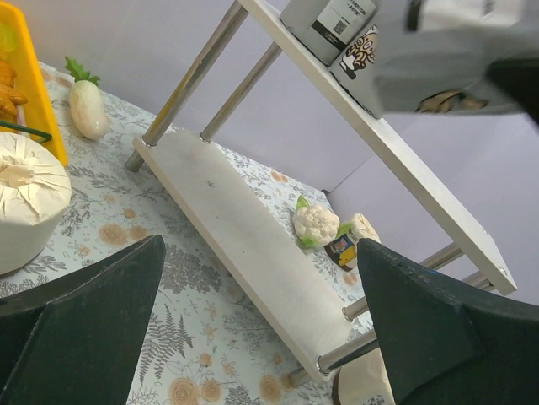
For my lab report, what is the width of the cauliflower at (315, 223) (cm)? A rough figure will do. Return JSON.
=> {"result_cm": 11}
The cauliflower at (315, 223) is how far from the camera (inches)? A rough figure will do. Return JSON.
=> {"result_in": 32}
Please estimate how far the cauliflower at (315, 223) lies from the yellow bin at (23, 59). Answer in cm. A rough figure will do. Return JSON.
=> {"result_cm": 65}
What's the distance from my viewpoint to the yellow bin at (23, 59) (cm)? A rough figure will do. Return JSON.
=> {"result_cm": 51}
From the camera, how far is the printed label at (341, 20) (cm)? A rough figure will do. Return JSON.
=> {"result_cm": 43}
